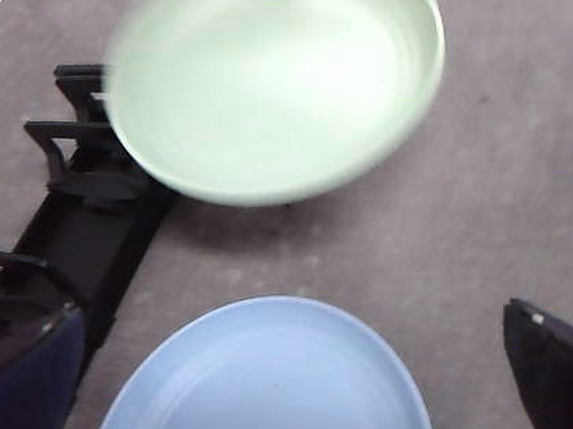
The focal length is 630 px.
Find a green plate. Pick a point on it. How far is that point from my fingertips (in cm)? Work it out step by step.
Where the fingertips would meet: pixel (294, 323), depth ≈ 13.3 cm
Green plate: pixel (267, 77), depth ≈ 39.4 cm
Forward = object depth - fingertip depth = 39.4 - 13.3 = 26.1 cm
Right of the fingertips ≈ -1.7 cm
Down from the fingertips ≈ -10.2 cm
Straight-line distance = sqrt(forward^2 + right^2 + down^2) = sqrt(26.1^2 + (-1.7)^2 + (-10.2)^2) = 28.1 cm
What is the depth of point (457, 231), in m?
0.397
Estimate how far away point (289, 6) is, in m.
0.402
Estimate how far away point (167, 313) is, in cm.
44.1
